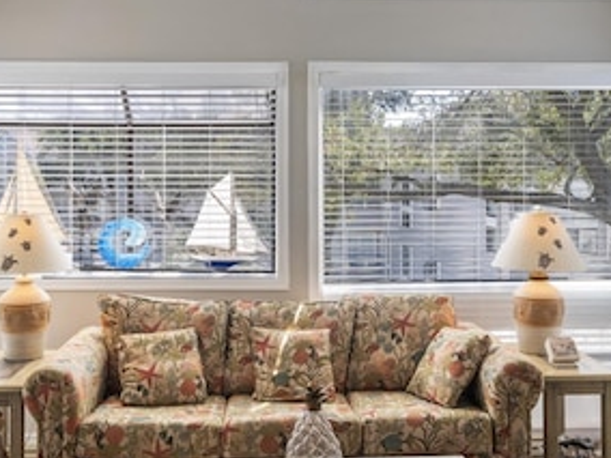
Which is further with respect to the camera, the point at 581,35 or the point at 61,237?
the point at 581,35

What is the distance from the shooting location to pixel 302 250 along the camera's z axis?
156 inches

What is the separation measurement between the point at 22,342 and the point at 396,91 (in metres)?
2.33

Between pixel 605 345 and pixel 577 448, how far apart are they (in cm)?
84

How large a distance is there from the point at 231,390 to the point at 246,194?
42.5 inches

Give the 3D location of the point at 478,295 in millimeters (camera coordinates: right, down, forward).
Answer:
(955, 365, 4032)

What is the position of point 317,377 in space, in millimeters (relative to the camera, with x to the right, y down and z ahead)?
(51, 678, 3329)

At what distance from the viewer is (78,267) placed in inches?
154

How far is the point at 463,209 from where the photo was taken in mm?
4058

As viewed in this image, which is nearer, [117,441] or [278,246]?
[117,441]

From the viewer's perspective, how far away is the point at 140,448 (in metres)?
2.93

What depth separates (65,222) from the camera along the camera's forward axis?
3.90 metres

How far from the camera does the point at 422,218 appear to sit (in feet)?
13.3

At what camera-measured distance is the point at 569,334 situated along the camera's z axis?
161 inches

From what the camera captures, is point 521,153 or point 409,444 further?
point 521,153

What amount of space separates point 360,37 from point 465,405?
1993 millimetres

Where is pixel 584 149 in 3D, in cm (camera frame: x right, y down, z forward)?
(156, -45, 408)

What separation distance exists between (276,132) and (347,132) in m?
0.40

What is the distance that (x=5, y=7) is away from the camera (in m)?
3.78

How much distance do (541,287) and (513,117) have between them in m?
1.04

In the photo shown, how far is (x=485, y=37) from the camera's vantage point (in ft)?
13.0
